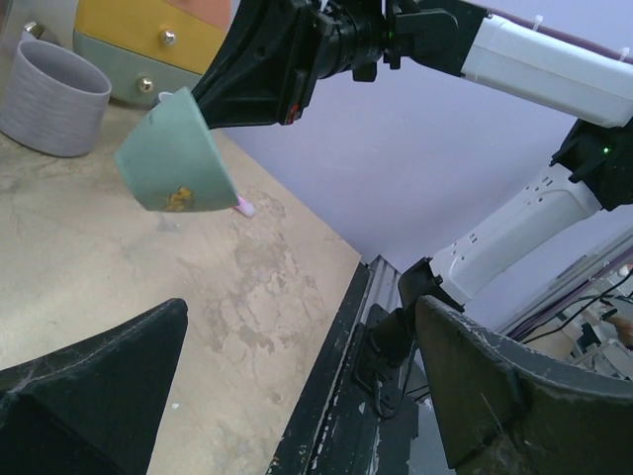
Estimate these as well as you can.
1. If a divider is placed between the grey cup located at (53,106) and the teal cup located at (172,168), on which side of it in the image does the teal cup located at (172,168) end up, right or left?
Right
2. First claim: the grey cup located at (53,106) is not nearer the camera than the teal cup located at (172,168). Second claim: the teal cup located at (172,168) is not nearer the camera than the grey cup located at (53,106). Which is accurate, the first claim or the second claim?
The first claim
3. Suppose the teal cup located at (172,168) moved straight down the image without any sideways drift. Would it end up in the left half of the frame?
Yes
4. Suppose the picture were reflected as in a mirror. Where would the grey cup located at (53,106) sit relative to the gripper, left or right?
Right
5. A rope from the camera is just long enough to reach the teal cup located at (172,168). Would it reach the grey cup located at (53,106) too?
No
